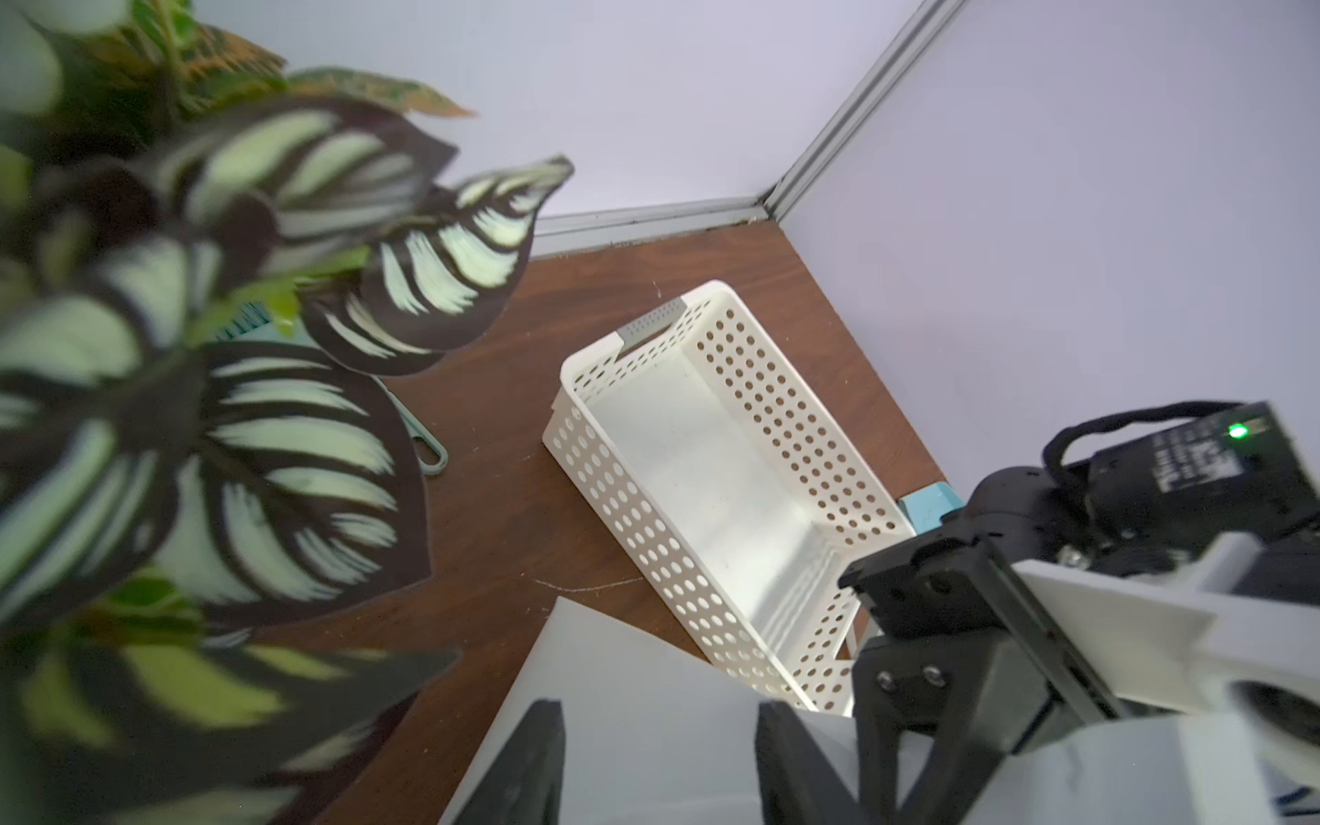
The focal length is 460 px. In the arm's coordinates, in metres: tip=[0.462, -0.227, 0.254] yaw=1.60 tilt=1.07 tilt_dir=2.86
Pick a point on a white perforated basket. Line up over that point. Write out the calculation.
White perforated basket: pixel (628, 336)
Going straight down, the gripper lands at: (472, 727)
Gap right in the picture ≈ 0.051 m
Gap up in the picture ≈ 0.233 m
Picture right, in the arm's axes = (cos(yaw), sin(yaw)) = (cos(1.60), sin(1.60)) = (-0.029, 1.000)
Picture up, in the arm's axes = (-sin(yaw), cos(yaw)) = (-1.000, -0.029)
Move = gap right * picture right + gap up * picture up = 0.051 * (-0.029, 1.000) + 0.233 * (-1.000, -0.029) = (-0.234, 0.044) m
New position = tip + move = (0.462, -0.227) + (-0.234, 0.044) = (0.228, -0.183) m
Length of the move = sqrt((-0.234)^2 + 0.044^2) = 0.238 m
Already lined up (within 0.02 m)? 0.238 >= 0.02, so no
